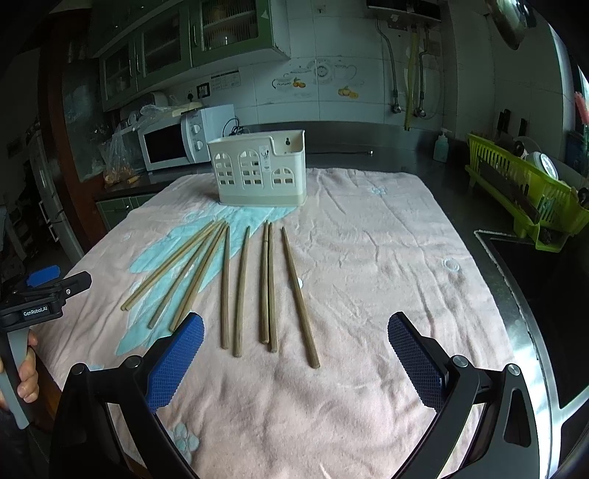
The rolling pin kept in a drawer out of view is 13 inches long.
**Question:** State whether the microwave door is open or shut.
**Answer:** The microwave door is shut.

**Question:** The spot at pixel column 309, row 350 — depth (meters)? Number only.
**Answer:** 0.203

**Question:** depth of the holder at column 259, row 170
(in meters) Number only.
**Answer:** 0.413

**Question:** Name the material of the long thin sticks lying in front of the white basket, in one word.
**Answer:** Wood

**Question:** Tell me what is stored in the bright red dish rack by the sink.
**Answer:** The dish rack by the sink is bright green, not red, and it holds kitchenware.

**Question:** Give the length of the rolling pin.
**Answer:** The rolling pin is 13 inches long.

